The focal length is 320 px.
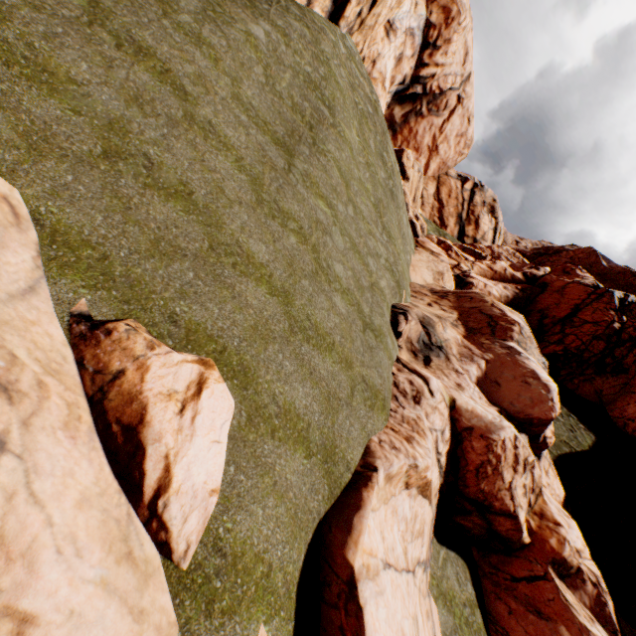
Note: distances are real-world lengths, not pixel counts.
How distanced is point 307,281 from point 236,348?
4.11 m

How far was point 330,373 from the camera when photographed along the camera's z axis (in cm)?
980

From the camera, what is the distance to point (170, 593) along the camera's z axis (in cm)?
484

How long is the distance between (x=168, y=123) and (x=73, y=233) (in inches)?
184

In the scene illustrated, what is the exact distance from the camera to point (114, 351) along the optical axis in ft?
18.3

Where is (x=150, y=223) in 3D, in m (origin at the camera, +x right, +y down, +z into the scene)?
(-3.87, -2.19, 7.35)

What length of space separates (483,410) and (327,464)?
9429mm

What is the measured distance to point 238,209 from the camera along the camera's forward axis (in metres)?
9.61

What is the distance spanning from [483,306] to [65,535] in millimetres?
22541

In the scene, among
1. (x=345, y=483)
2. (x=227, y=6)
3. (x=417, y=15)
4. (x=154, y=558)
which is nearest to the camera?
(x=154, y=558)

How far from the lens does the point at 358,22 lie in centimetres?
2431

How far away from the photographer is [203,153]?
30.8ft

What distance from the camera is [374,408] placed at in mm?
10938

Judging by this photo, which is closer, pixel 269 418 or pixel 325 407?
pixel 269 418

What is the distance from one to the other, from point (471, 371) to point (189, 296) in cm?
1499

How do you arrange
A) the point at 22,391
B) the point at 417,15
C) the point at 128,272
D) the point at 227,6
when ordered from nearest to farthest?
the point at 22,391
the point at 128,272
the point at 227,6
the point at 417,15

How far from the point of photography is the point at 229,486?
604 cm

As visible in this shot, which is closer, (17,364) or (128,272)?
(17,364)

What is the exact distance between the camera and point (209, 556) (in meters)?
5.34

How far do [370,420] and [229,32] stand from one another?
15903 millimetres

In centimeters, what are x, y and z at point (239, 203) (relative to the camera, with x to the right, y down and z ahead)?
(-239, -352, 975)

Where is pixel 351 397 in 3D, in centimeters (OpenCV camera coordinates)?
(107, 254, 1021)

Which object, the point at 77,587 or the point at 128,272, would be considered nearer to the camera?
the point at 77,587
